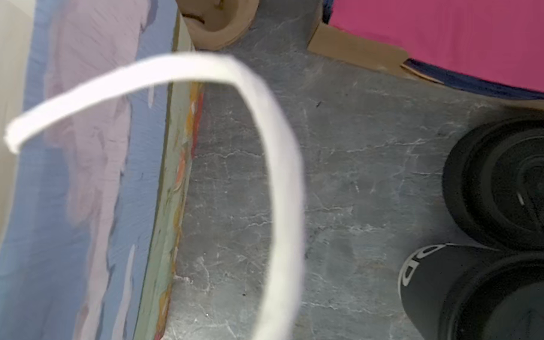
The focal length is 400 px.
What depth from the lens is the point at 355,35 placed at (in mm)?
291

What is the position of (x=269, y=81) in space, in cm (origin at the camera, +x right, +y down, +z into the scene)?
(-0.4, -6.9, 34.1)

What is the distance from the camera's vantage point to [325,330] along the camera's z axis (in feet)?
1.12

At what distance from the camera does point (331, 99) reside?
0.34 metres

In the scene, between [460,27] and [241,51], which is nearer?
[460,27]

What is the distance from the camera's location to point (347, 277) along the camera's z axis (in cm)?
34.4

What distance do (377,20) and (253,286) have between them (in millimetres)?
207

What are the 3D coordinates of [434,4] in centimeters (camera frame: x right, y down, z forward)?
(10.3, -10.4, 30.0)

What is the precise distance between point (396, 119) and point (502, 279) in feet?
0.47

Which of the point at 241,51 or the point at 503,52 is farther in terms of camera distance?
the point at 241,51

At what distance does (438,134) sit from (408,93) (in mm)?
36

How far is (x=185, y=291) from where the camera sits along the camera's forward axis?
0.33 m

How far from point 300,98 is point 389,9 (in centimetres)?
8.6

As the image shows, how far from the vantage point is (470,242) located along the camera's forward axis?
35.2 centimetres

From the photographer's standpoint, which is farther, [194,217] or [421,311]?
[194,217]

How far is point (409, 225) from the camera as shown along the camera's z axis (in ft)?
1.14

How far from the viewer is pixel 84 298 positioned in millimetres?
123

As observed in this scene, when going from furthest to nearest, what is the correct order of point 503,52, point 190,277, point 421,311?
point 190,277
point 503,52
point 421,311

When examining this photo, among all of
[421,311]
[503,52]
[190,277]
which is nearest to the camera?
[421,311]

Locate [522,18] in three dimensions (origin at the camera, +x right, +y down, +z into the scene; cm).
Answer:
(15.5, -9.3, 30.4)

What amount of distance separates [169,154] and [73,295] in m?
0.12

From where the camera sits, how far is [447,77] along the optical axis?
313 millimetres

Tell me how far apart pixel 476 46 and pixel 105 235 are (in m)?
0.27
